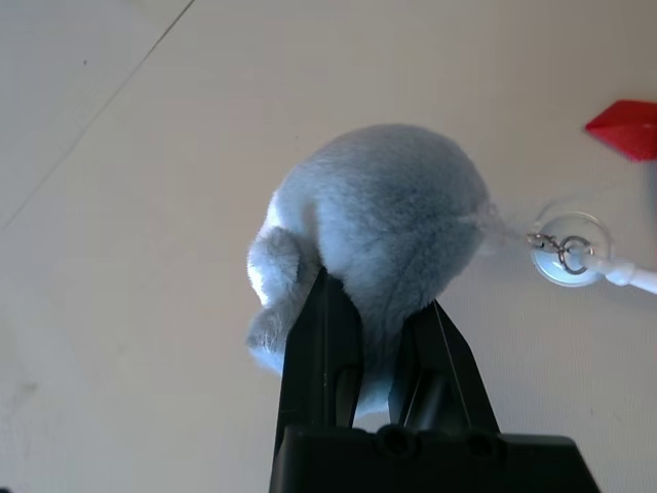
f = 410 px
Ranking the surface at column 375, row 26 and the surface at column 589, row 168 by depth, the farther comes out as the surface at column 375, row 26.
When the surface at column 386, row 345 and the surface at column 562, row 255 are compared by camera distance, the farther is the surface at column 562, row 255.
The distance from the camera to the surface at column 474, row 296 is sixteen centimetres.
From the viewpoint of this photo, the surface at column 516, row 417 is fourteen centimetres away.
